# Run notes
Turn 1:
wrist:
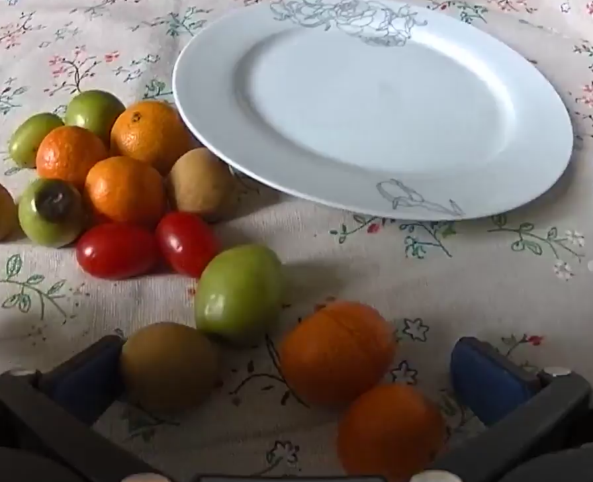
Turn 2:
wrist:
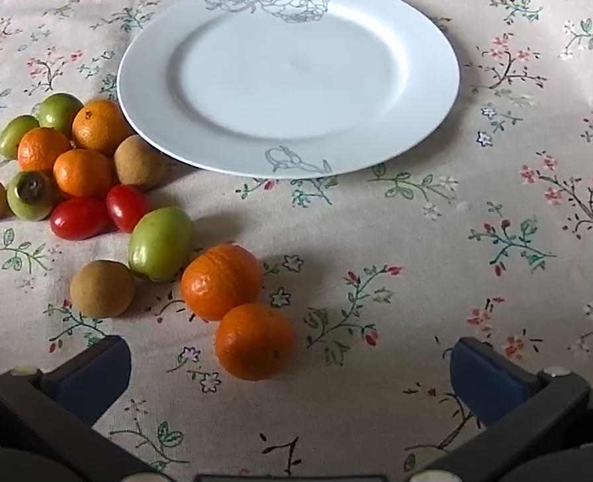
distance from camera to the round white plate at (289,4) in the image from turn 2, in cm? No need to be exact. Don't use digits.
Thirty-three centimetres

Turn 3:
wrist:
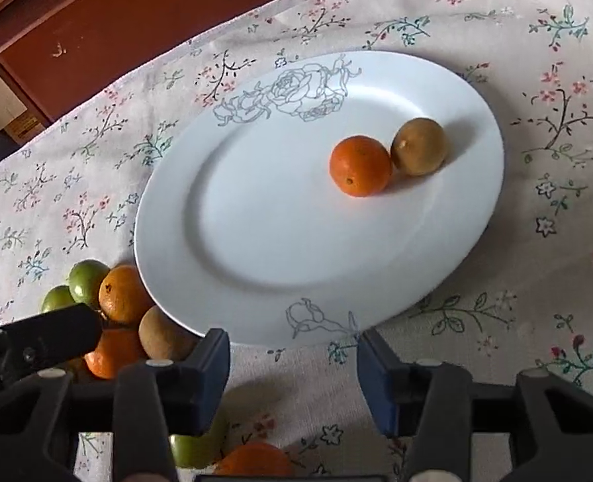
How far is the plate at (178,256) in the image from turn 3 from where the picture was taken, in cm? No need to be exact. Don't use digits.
Twenty-six centimetres

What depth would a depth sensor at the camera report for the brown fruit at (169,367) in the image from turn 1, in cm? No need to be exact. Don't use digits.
Thirteen centimetres

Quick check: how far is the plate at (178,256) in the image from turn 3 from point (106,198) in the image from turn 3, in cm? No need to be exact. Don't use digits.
Twelve centimetres

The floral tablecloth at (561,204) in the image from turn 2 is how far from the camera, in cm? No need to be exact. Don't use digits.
Twenty-three centimetres

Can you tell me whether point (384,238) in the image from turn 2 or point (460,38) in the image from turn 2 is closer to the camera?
Point (384,238) in the image from turn 2

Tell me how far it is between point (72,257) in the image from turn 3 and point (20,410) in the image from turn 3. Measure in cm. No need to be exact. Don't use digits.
Twenty-seven centimetres

